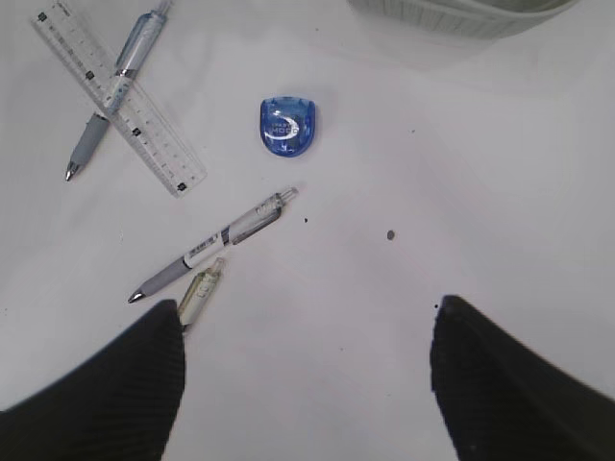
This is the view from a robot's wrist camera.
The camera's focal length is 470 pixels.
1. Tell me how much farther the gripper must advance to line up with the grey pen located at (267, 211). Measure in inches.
Approximately 8.0 in.
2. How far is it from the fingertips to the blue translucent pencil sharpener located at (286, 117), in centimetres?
Around 21.3 cm, I'd say.
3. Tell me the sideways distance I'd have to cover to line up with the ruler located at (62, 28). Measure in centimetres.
17.2 cm to the left or so.
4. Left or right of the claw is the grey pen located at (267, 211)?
Left.
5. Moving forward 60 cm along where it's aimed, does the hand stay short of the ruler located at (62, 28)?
Nope.
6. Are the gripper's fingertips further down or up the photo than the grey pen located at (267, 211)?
In the photo, the gripper's fingertips appear further down.
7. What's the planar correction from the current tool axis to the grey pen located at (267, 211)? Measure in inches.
Move the gripper 0.9 in to the left and 2.5 in down.
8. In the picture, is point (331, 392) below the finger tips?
Yep.
